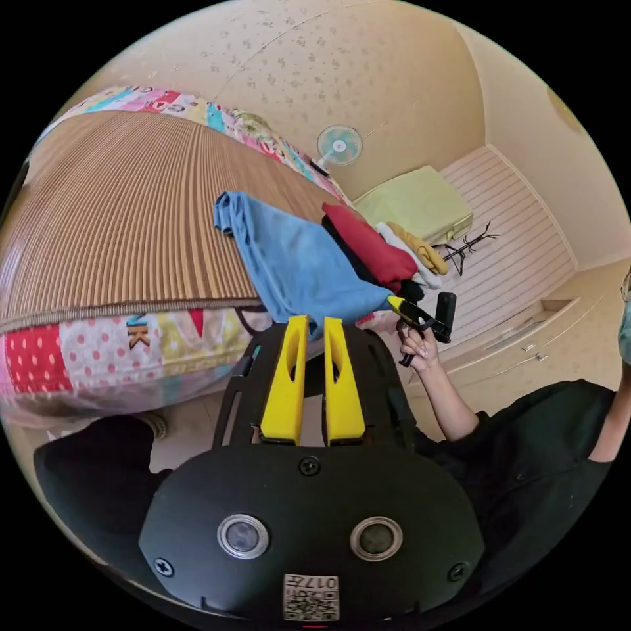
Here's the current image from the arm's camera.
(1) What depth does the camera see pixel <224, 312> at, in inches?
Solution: Maybe 7.5 inches.
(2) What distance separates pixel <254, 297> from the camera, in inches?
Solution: Roughly 8.7 inches.
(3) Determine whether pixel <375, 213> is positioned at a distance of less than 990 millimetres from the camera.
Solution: no
